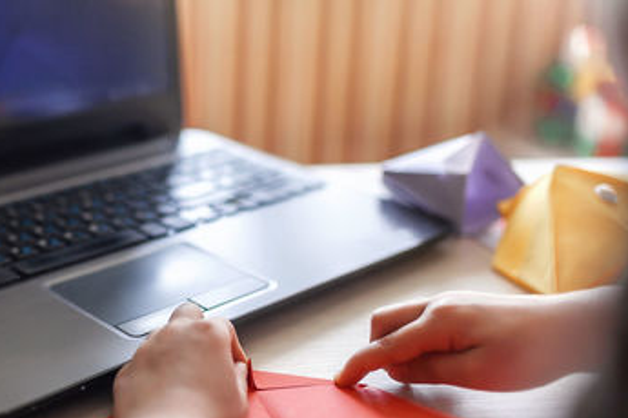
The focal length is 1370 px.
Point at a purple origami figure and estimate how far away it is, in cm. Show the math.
Position in the image: (454, 180)
Edge pixels: (383, 175), (521, 186)
Size in pixels = sqrt((521 - 383)^2 + (186 - 175)^2) = 138 px
Physical size ≈ 8.6 cm
Depth = focal length * physical size / size in pixels = 1370 * 8.6 / 138 = 85.4 cm
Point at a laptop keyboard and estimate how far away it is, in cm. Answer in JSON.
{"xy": [37, 235], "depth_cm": 78.9}
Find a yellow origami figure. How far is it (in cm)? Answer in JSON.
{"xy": [570, 231], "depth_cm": 78.8}
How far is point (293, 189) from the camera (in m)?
0.876
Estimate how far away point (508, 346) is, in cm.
67.7
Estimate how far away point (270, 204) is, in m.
0.854
